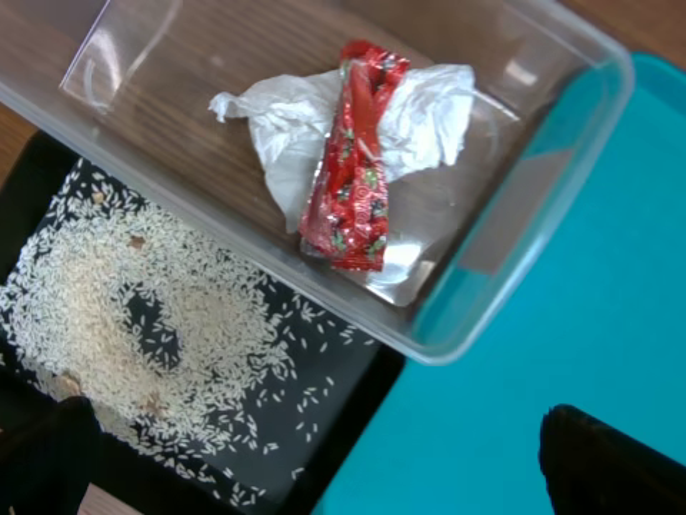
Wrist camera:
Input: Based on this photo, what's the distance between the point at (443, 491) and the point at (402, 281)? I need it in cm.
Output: 15.4cm
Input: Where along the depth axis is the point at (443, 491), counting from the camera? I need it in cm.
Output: 33.2cm
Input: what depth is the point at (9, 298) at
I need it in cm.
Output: 31.1cm
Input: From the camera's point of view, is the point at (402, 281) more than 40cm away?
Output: No
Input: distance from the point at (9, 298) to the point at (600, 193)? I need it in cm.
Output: 42.0cm
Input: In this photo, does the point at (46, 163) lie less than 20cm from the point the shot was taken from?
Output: No
